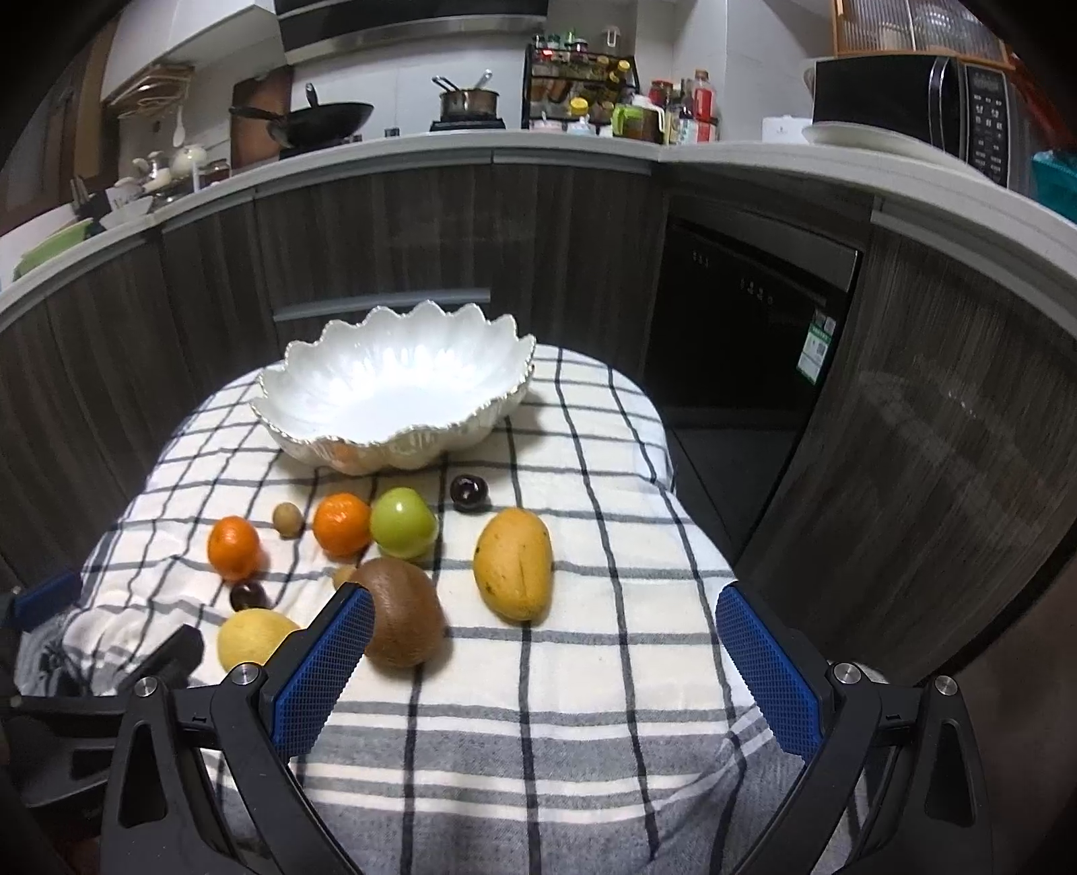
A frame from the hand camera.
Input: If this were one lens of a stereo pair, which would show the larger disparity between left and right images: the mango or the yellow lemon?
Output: the yellow lemon
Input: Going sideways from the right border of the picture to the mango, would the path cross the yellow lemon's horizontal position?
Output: no
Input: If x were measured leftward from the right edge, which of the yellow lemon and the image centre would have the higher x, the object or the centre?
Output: the object
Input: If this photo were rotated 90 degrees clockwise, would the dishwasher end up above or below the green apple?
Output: below
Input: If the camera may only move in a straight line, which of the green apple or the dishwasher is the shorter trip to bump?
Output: the green apple
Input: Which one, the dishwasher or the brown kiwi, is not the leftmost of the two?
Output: the dishwasher
